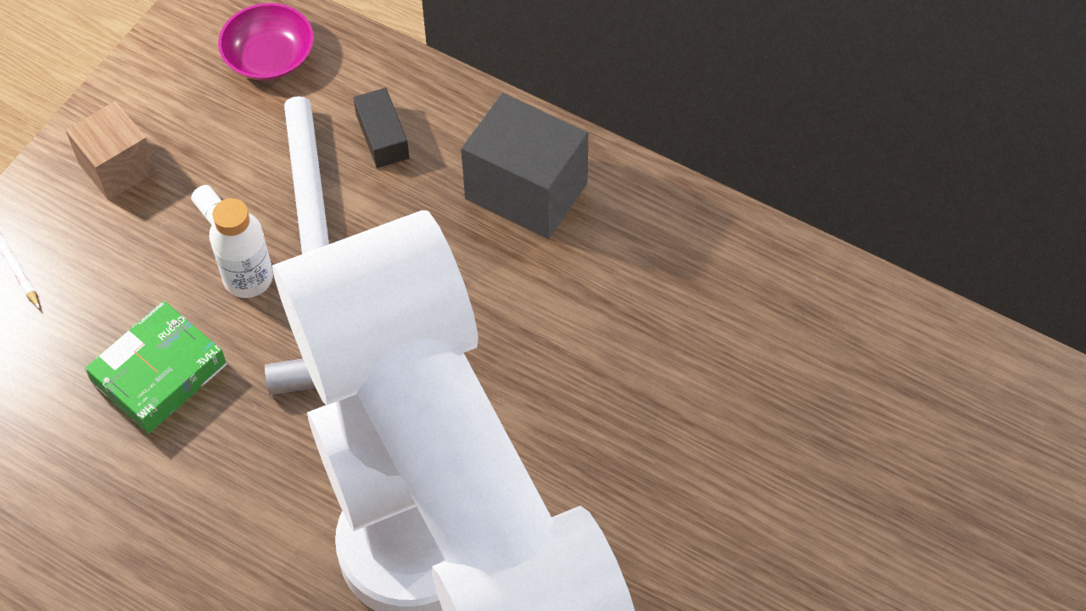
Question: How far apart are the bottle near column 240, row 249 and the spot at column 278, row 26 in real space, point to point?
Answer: 31 centimetres or so.

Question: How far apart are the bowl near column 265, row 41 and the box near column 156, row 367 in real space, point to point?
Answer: 38 centimetres or so.

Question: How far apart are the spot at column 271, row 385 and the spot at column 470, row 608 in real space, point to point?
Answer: 53 centimetres or so.

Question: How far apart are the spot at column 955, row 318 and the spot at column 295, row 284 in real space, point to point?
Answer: 73 centimetres or so.

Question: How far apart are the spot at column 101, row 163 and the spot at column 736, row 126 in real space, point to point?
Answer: 88 centimetres or so.

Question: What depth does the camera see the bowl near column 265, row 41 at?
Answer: I'd say 176 centimetres.

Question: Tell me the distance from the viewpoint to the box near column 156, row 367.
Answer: Roughly 155 centimetres from the viewpoint.

